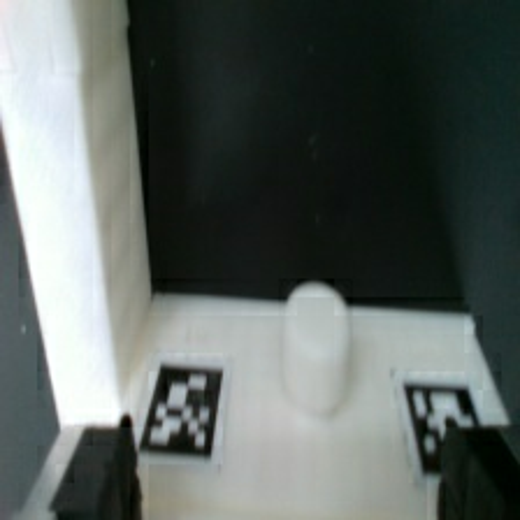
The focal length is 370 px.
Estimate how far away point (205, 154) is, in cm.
11.6
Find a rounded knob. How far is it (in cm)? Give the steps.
Location: (314, 349)
Edges: (284, 348), (347, 348)
Span in the image = 347 - 284 = 63 px
True span ~ 1.8 cm
Distance = focal length * true span / span in the image = 370 * 1.8 / 63 = 10.6 cm
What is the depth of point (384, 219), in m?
0.119
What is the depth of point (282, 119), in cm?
11.2
